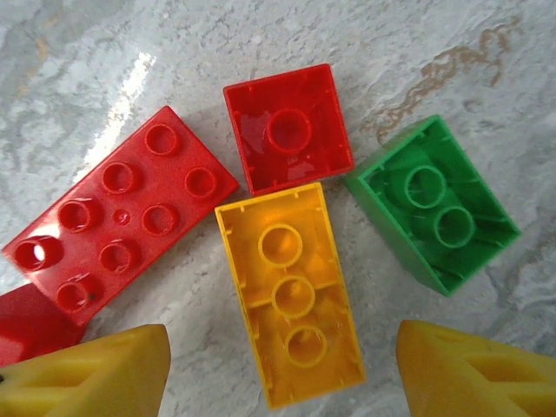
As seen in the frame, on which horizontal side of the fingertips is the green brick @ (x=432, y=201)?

right

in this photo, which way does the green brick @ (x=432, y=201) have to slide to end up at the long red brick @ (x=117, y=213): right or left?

left

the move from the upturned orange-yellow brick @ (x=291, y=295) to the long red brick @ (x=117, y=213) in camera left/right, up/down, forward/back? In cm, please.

5.1 left, 2.5 up, 0.6 back

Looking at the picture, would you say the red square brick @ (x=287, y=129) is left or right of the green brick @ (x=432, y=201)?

left

